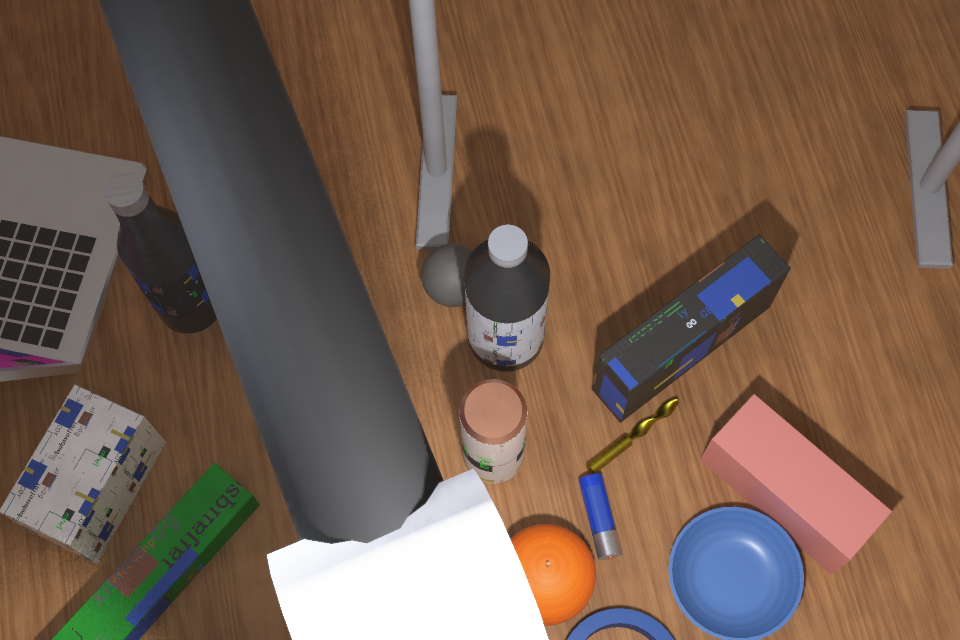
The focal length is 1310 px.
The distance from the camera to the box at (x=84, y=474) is one thousand sixty millimetres.
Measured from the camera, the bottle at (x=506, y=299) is one thousand twenty-nine millimetres away.
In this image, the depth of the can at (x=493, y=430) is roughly one thousand thirteen millimetres.
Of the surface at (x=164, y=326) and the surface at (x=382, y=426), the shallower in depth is the surface at (x=382, y=426).
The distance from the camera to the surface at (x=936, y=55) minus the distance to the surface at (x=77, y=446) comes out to two hundred fourteen millimetres.
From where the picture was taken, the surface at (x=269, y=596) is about one thousand one hundred three millimetres away.
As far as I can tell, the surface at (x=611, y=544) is one thousand ninety-four millimetres from the camera.
